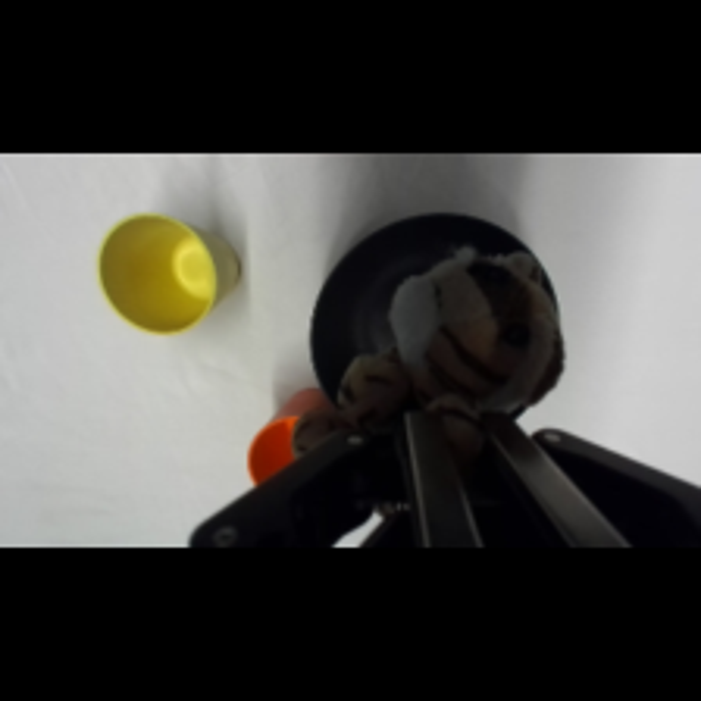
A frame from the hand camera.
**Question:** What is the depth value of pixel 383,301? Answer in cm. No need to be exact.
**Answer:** 32 cm, roughly.

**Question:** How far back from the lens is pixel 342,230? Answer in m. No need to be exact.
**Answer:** Around 0.31 m.

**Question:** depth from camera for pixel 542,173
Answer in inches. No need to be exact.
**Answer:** It's roughly 12 in from the lens.

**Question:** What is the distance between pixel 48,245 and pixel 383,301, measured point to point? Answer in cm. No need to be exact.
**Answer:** That's roughly 29 cm.

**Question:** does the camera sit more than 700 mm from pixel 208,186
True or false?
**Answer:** false

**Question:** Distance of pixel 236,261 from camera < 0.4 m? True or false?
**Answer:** true

